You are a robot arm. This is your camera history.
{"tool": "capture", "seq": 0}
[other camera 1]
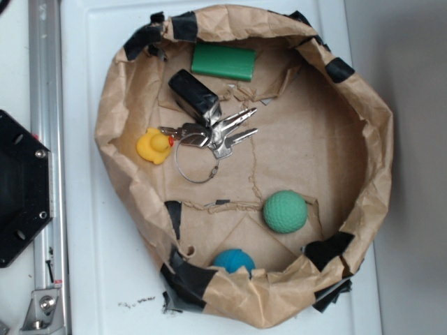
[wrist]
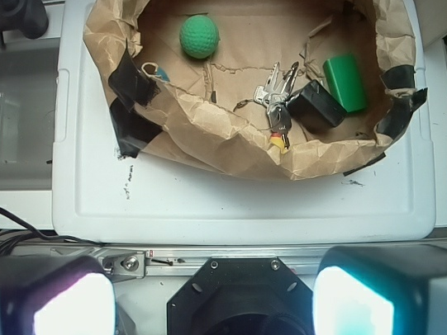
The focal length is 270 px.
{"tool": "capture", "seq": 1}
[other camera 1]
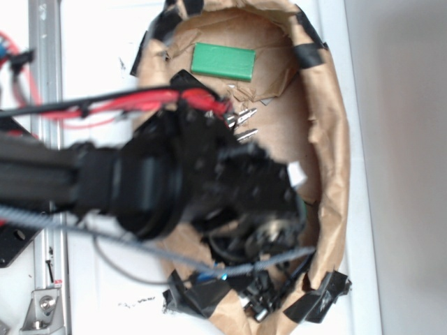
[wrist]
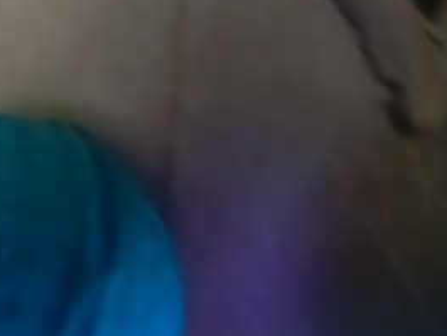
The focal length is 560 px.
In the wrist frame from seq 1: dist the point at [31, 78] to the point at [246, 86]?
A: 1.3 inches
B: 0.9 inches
A
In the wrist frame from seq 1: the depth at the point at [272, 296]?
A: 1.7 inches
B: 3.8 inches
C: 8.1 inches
B
